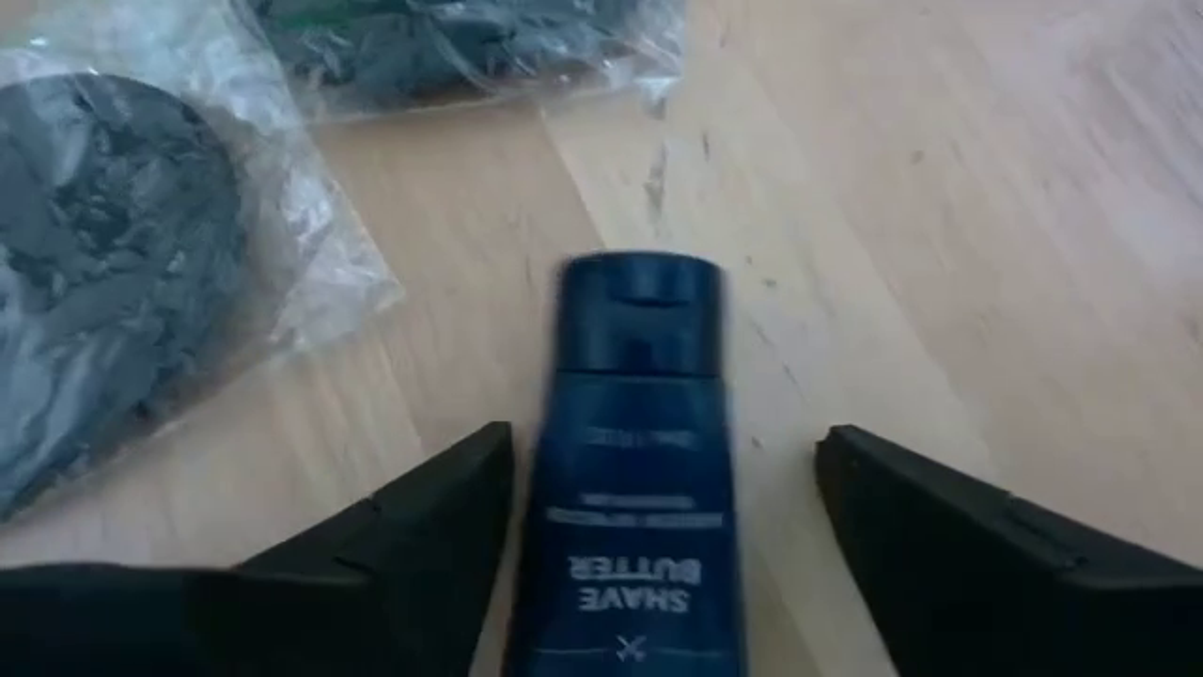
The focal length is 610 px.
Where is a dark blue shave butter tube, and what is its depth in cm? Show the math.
Location: (636, 469)
Opposite edges: (534, 464), (730, 464)
Size in pixels = 730 - 534 = 196 px
Physical size ~ 2.8 cm
Distance = focal length * physical size / size in pixels = 610 * 2.8 / 196 = 8.7 cm
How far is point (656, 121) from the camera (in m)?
0.125
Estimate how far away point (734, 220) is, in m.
0.119
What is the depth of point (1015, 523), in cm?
6.7
